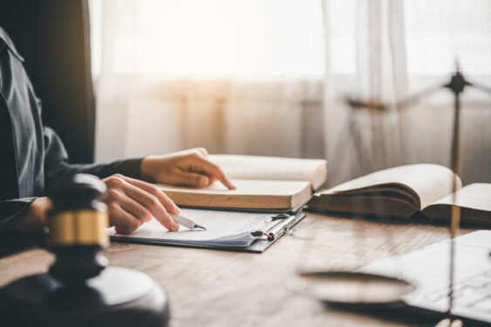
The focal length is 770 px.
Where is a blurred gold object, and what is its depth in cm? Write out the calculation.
Pixel: (78, 228)
Opposite edges: (50, 229), (107, 226)
Apparent size = sqrt((107 - 50)^2 + (229 - 226)^2) = 57 px
Real size: about 5.7 cm
Depth = focal length * real size / apparent size = 770 * 5.7 / 57 = 77.0 cm
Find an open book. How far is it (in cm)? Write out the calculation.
Pixel: (255, 184)
Opposite edges: (161, 189), (325, 175)
Apparent size = sqrt((325 - 161)^2 + (189 - 175)^2) = 165 px
Real size: about 30.1 cm
Depth = focal length * real size / apparent size = 770 * 30.1 / 165 = 140.5 cm
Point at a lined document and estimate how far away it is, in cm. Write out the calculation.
Pixel: (210, 236)
Opposite edges: (109, 235), (266, 224)
Apparent size = sqrt((266 - 109)^2 + (235 - 224)^2) = 157 px
Real size: about 23.1 cm
Depth = focal length * real size / apparent size = 770 * 23.1 / 157 = 113.3 cm
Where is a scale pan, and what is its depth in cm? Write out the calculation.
Pixel: (351, 288)
Opposite edges: (287, 283), (412, 290)
Apparent size = sqrt((412 - 287)^2 + (290 - 283)^2) = 125 px
Real size: about 14.6 cm
Depth = focal length * real size / apparent size = 770 * 14.6 / 125 = 89.9 cm
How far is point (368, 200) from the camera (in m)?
1.314
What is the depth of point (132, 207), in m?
1.116
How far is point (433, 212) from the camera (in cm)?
126.9
